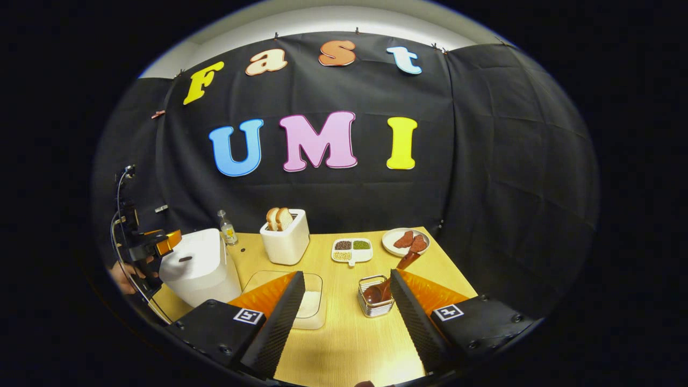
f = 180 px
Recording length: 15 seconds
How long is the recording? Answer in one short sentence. The recording is 15 seconds long.
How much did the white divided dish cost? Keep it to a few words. Can't tell from the photo.
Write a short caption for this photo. Gripper above a table of food
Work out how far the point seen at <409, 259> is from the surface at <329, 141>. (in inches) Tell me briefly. They're about 26.7 inches apart.
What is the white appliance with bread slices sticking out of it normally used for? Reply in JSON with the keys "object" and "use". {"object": "toaster", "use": "toasting slices of bread"}
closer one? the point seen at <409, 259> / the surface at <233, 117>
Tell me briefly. Pretty sure it's the point seen at <409, 259>.
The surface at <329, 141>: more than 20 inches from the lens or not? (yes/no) Yes
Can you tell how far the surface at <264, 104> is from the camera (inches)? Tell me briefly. It's about 27.3 inches away.
